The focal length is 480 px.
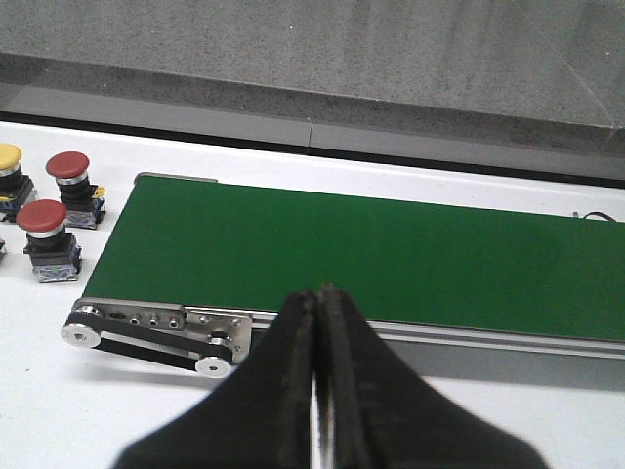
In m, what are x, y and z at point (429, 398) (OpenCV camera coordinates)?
(0.017, 0.027, 0.071)

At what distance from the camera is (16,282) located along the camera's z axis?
44.2 cm

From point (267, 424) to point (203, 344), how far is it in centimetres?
31.5

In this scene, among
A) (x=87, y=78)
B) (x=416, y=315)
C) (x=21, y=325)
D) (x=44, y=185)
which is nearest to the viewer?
(x=416, y=315)

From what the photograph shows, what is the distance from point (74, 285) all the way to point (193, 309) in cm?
15.7

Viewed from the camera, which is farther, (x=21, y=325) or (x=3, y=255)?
(x=3, y=255)

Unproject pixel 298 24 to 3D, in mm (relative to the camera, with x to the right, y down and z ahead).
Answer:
(-23, -286, 733)

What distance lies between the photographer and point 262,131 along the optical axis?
0.629 meters

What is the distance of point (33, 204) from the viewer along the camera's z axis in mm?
415

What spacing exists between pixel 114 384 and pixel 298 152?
0.369 meters

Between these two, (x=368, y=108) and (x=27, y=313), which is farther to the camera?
(x=368, y=108)

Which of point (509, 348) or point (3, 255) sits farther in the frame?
point (3, 255)

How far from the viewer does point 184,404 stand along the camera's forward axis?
376mm

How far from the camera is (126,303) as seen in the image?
1.163ft

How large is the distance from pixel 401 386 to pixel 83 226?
0.493m

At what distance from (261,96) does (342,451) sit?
551mm

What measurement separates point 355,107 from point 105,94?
12.23 inches

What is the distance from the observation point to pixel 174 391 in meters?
0.384

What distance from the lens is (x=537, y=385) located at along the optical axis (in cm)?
42.3

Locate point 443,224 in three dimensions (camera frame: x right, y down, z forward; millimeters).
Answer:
(126, 11, 463)

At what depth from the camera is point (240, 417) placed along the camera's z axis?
0.066 metres

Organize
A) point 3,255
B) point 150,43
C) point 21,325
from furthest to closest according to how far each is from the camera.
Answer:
point 150,43 > point 3,255 > point 21,325

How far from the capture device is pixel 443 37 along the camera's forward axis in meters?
0.767
